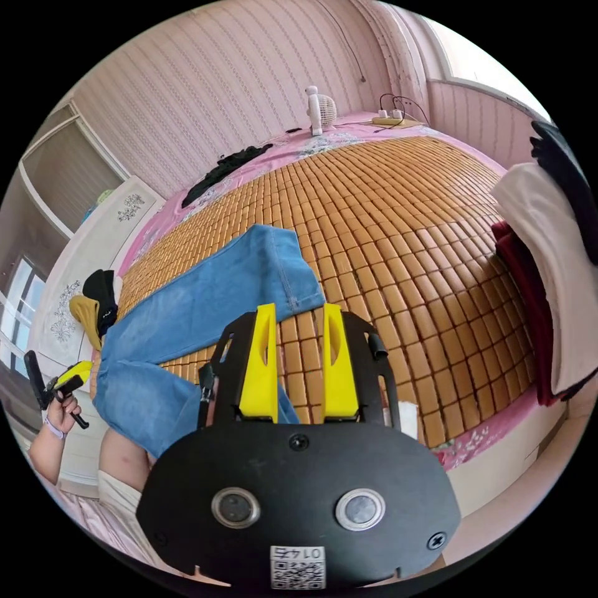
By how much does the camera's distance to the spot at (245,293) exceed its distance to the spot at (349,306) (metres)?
0.069 m.

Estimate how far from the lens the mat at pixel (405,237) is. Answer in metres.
0.242 m.

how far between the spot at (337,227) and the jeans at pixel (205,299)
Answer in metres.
0.298 m.

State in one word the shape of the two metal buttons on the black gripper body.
Round

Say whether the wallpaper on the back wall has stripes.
Yes, the wallpaper on the back wall is striped.

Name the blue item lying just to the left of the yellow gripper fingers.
It is a pair of blue jeans.

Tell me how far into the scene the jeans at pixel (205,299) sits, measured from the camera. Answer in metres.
0.334 m.

